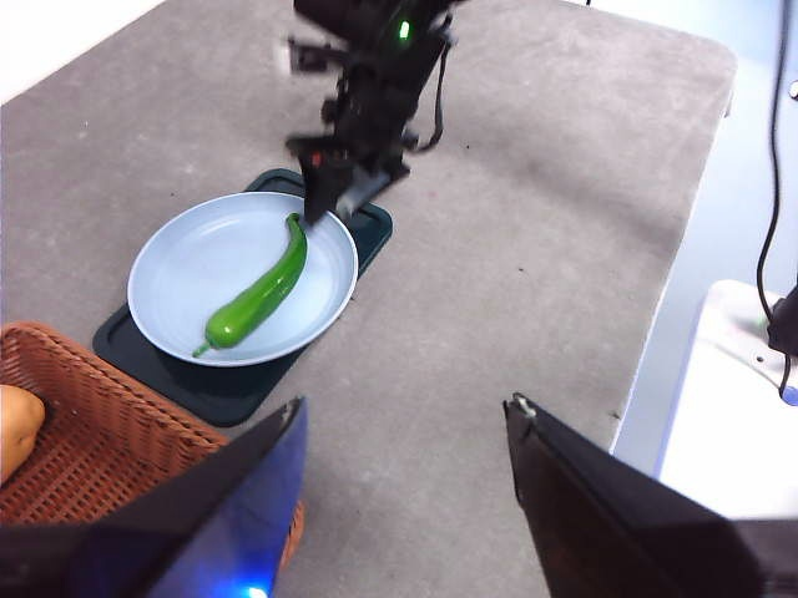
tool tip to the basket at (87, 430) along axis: 263mm
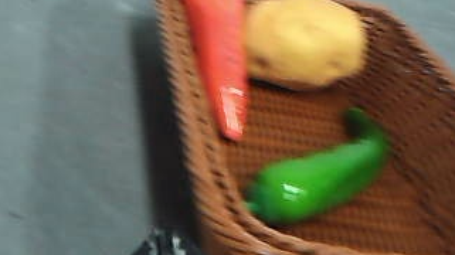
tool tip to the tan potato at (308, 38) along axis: 290mm
